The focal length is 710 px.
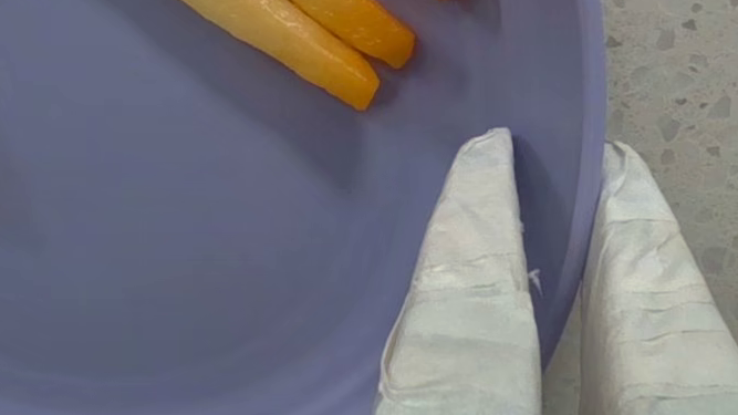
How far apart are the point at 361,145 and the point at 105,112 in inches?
1.92

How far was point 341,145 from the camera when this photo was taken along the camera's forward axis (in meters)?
0.14

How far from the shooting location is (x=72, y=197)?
15.2 cm

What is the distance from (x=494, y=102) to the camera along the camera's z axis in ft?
0.41

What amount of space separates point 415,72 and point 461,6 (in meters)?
0.01

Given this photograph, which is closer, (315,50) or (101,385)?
(315,50)

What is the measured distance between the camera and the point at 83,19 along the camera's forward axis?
0.14 meters

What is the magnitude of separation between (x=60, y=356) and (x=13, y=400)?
0.02 metres

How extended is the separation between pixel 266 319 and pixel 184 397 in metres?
0.03

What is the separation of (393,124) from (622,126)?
43mm

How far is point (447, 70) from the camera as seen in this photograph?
12.8 centimetres

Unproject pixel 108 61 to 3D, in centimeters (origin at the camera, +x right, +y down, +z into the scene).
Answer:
(-4.7, -2.7, 14.0)

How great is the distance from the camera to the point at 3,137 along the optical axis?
149 mm

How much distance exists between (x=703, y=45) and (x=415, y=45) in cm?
5.1

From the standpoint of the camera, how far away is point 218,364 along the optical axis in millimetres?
163

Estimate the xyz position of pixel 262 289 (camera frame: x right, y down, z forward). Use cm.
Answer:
(-2.1, 1.7, 15.4)

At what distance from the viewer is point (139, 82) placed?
0.14 meters

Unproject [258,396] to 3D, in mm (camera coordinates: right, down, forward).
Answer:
(-23, 41, 162)

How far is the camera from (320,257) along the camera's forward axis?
0.15 meters
